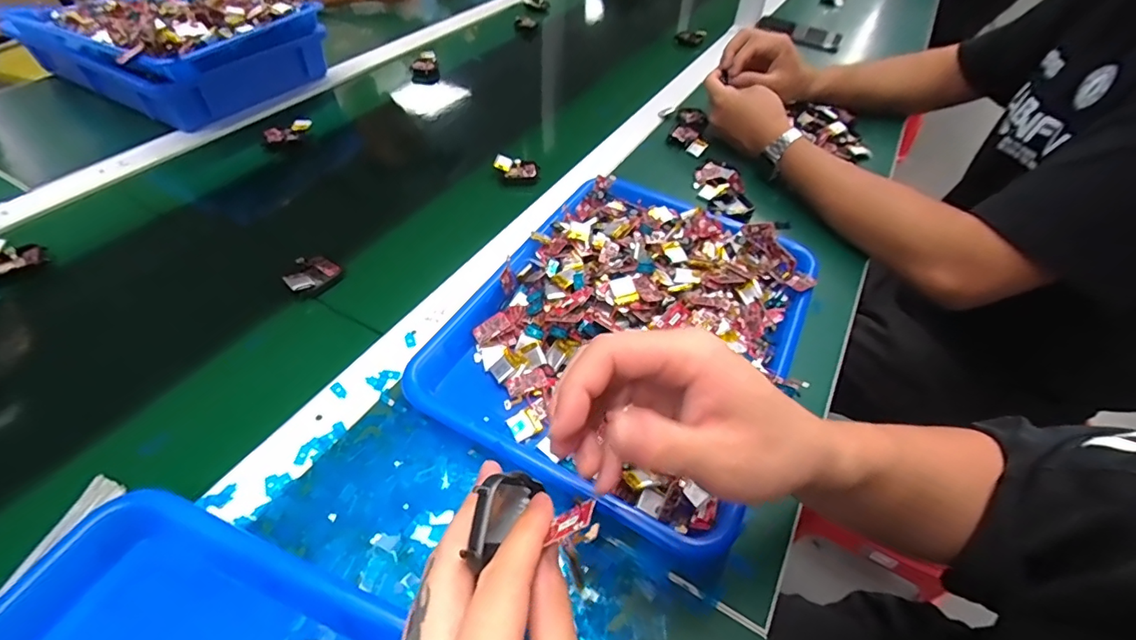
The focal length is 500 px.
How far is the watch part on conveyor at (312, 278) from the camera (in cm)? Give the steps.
Edge pixels: (282, 276), (342, 276)
True size ≈ 5.4 cm
Size in pixels = 342 − 282 = 60 px
Depth = focal length × true size ÷ size in pixels = 500 × 5.4 ÷ 60 = 45.0 cm
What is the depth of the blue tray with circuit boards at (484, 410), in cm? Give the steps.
Edge pixels: (418, 352), (739, 535)
True size ≈ 31.2 cm
Size in pixels = √((739 − 418)² + (535 − 352)²) = 369 px
Depth = focal length × true size ÷ size in pixels = 500 × 31.2 ÷ 369 = 42.3 cm
